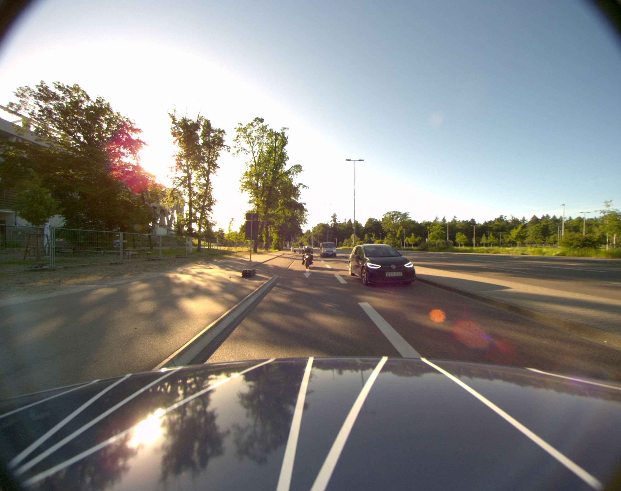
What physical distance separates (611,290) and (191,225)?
111 feet

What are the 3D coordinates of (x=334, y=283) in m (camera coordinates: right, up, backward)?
(1.01, -1.55, -9.59)

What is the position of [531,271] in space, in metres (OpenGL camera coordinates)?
(11.97, -1.26, -11.91)

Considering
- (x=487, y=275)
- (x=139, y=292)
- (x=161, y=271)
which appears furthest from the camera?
(x=161, y=271)

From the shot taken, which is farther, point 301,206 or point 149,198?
point 301,206

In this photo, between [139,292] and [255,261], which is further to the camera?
[255,261]

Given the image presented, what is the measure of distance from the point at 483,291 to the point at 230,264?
15.2m

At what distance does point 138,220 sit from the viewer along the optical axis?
24340 millimetres

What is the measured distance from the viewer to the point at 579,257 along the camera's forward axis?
66.1ft

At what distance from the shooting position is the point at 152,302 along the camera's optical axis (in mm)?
5902

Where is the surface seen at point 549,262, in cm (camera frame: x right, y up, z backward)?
(1775, -112, -1629)

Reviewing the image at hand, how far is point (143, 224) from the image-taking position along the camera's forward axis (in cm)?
2496

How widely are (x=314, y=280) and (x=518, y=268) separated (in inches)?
490

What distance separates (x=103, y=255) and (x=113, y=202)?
693 centimetres

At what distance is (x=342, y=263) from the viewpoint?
18.9 metres

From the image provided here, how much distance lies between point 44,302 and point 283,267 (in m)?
12.4

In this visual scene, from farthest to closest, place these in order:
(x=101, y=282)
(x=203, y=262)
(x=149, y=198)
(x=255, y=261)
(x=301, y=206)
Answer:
(x=301, y=206) > (x=149, y=198) > (x=255, y=261) > (x=203, y=262) > (x=101, y=282)

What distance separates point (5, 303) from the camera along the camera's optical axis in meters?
5.46

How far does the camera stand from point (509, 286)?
724 cm

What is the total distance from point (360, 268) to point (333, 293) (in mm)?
1689

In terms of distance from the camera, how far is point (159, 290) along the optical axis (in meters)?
7.36

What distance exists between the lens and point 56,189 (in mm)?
21127

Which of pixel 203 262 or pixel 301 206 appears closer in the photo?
pixel 203 262
